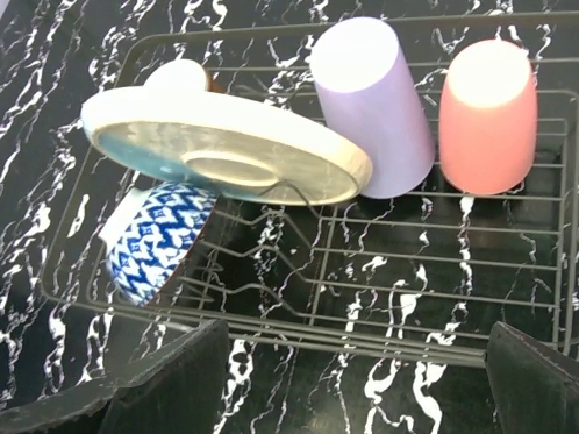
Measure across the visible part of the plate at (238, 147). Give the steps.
Real span: about 18.7 cm
Opposite edges: (81, 108), (368, 180)
Span in pixels = sqrt((368 - 81)^2 + (180 - 108)^2) = 296 px
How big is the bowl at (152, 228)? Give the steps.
Real span: about 9.3 cm
Opposite edges: (116, 285), (183, 184)
Span in pixels = sqrt((183 - 116)^2 + (285 - 184)^2) = 121 px
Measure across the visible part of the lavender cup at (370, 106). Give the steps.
Real span: about 14.0 cm
Opposite edges: (340, 22), (403, 193)
Span in pixels = sqrt((403 - 340)^2 + (193 - 22)^2) = 182 px
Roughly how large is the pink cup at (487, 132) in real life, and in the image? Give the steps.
Real span: about 11.7 cm
Opposite edges: (487, 41), (487, 193)
Span in pixels = 193 - 41 = 152 px
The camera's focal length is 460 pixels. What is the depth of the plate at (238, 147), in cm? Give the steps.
Depth = focal length * real span / span in pixels = 460 * 18.7 / 296 = 29.1 cm
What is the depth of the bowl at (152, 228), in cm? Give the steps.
Depth = focal length * real span / span in pixels = 460 * 9.3 / 121 = 35.4 cm
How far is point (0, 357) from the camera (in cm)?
47.6
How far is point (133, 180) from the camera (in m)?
0.511
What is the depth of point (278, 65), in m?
0.515
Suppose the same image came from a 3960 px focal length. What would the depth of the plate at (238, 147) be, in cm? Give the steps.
Depth = focal length * real span / span in pixels = 3960 * 18.7 / 296 = 250.2 cm
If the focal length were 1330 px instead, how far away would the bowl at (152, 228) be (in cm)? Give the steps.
Depth = focal length * real span / span in pixels = 1330 * 9.3 / 121 = 102.2 cm
